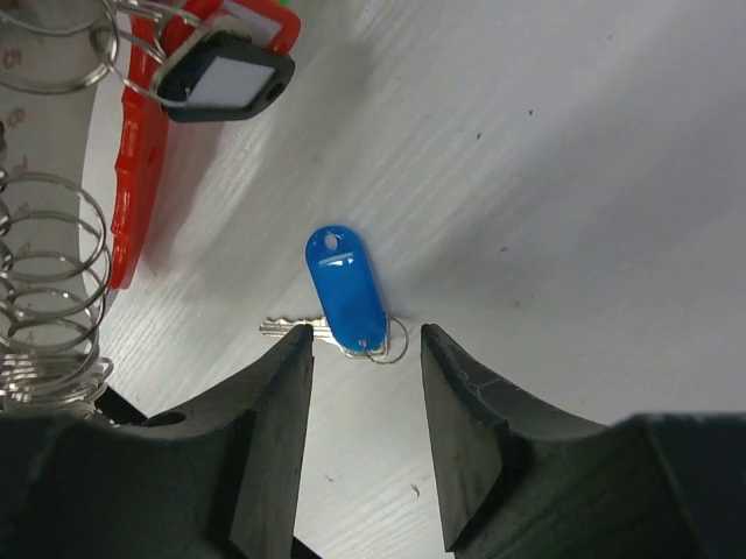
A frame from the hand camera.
- object width the blue tag (m): 0.020
- the blue tag maximum length (m): 0.047
- the blue tag z-depth (m): 0.159
